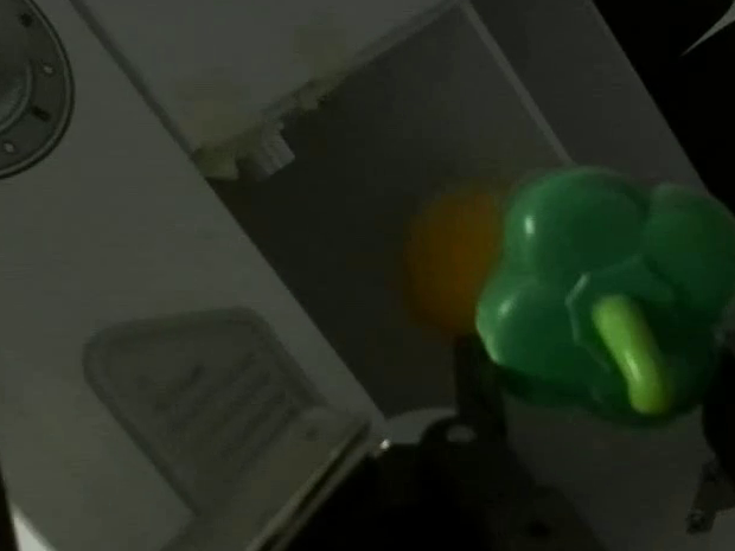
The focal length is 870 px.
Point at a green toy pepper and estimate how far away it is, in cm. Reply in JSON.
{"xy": [609, 289], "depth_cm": 14.7}
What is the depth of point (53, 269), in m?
0.17
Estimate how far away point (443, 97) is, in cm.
37.0
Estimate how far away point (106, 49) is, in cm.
20.7
